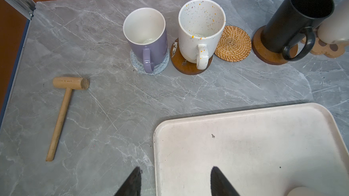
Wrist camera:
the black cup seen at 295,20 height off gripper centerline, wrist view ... 0.100 m up.
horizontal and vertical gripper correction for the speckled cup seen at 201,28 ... 0.059 m right, then 0.086 m up.
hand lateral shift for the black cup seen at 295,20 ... 0.229 m right.
